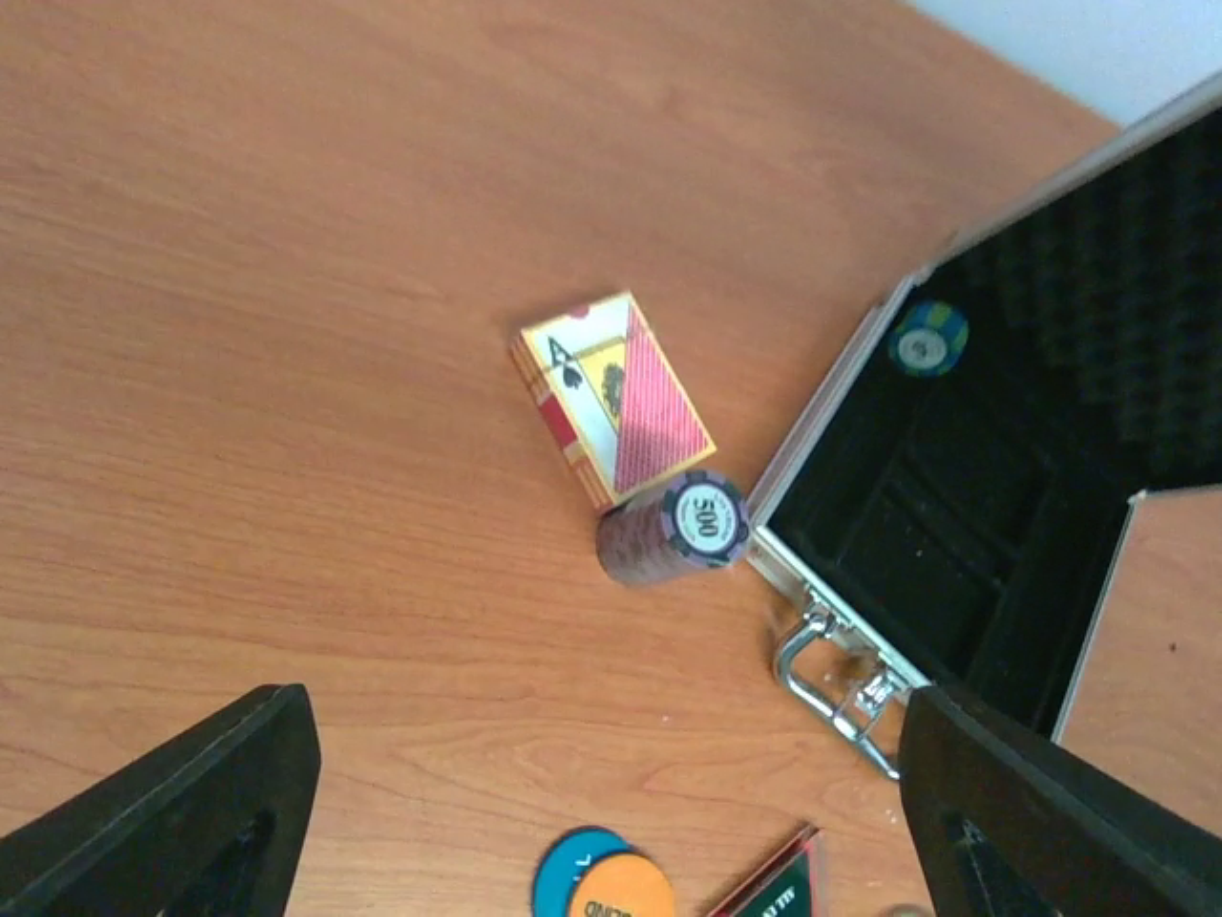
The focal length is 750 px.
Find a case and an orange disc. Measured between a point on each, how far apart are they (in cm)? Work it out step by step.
Case: pixel (957, 482), depth: about 43.6 cm
Orange disc: pixel (625, 887), depth: about 30.5 cm
Difference across the image: about 25.7 cm
Depth difference = 43.6 - 30.5 = 13.1 cm
Total distance = sqrt(difference across the image^2 + depth difference^2) = sqrt(25.7^2 + 13.1^2) = 28.8 cm
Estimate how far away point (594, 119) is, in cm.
41.8
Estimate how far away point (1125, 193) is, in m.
0.335
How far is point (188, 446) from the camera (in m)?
0.292
